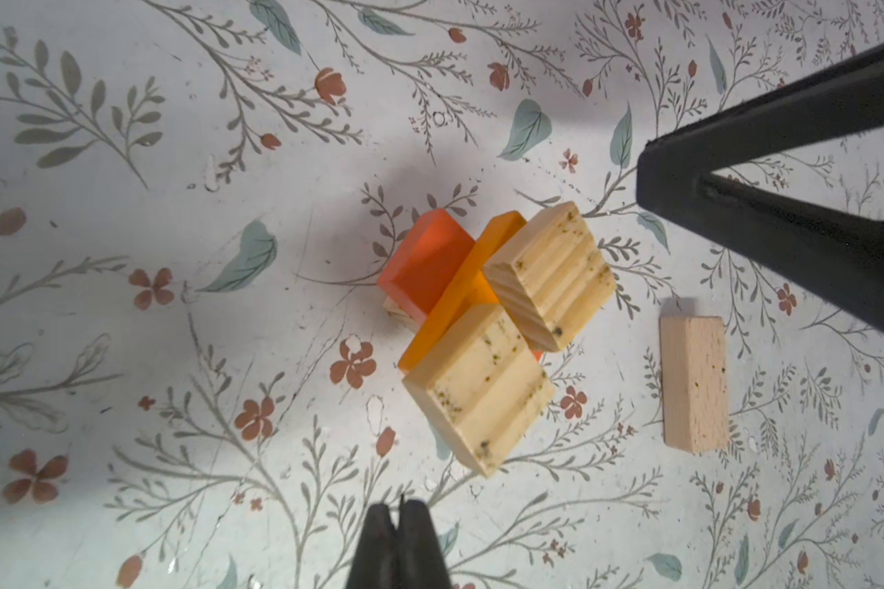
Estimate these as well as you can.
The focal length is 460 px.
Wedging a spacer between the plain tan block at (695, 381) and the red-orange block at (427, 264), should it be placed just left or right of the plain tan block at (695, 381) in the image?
Left

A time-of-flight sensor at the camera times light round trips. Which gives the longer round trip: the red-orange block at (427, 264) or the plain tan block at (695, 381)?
The plain tan block

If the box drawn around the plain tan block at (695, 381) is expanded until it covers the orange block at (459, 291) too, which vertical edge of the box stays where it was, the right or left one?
Right

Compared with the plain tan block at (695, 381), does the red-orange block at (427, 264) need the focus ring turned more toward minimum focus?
Yes

